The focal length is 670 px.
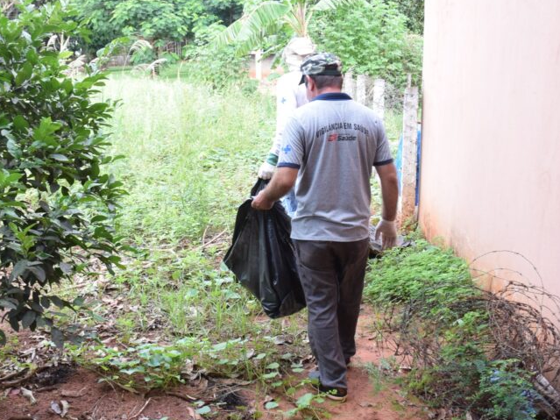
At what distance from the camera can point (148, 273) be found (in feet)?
21.4

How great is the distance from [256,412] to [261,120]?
8914mm

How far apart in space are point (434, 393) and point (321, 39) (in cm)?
1306

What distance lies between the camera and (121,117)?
11.5m

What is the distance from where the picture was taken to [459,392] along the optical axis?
4039 millimetres

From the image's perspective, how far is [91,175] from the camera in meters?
3.44

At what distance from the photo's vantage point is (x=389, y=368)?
4752 millimetres

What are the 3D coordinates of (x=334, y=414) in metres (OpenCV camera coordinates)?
(0.33, 1.26, 4.18)

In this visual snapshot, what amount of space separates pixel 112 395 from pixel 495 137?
3.40 m

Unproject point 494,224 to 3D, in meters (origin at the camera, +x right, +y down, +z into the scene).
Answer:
(1.64, 0.11, 5.27)

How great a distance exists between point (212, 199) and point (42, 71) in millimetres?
4894

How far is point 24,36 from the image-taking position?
11.4 feet

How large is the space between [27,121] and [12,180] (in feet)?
2.76

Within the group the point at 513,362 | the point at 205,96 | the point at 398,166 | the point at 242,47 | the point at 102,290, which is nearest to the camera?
the point at 513,362

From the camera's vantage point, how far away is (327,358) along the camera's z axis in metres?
4.33

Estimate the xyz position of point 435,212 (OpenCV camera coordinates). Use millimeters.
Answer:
(1628, 27, 7210)

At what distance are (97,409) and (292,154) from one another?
1.97 metres

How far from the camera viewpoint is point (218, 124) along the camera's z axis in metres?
11.7

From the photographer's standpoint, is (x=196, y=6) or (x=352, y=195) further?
(x=196, y=6)

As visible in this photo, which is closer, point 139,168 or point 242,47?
point 139,168

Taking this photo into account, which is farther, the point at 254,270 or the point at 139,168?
the point at 139,168

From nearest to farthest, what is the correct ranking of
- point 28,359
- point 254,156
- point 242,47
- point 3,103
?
point 3,103 < point 28,359 < point 254,156 < point 242,47

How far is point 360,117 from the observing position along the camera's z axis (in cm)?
420
